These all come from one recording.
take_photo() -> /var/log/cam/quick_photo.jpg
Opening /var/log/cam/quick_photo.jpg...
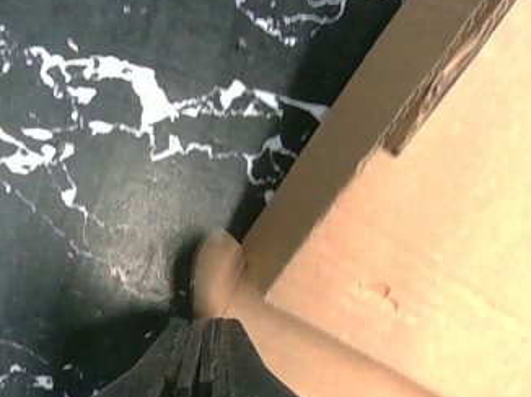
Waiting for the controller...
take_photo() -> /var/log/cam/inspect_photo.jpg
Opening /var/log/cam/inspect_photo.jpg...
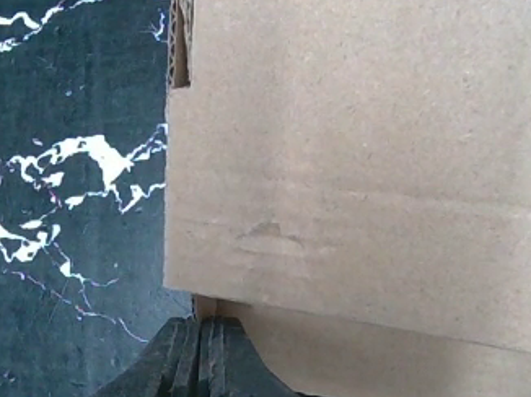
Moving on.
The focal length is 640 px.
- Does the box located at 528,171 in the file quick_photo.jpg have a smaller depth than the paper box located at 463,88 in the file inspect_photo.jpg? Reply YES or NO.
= NO
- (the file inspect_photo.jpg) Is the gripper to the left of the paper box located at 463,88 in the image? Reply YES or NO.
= YES
